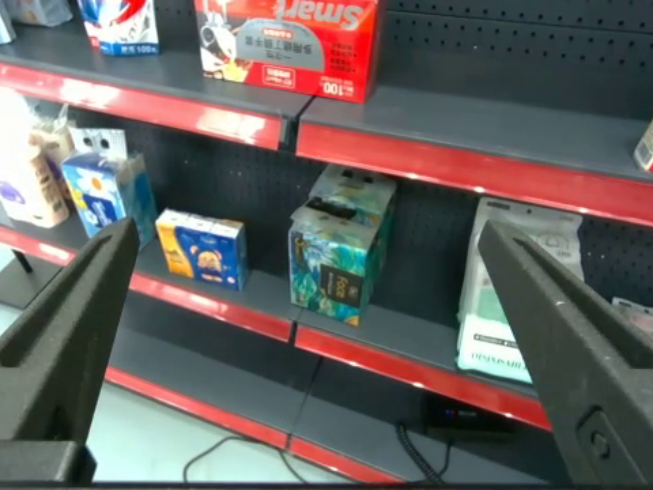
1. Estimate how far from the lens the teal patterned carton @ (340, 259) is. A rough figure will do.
70 centimeters.
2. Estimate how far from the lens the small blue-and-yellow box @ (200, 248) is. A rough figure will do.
80 centimeters.
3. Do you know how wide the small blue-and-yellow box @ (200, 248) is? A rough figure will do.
16 centimeters.
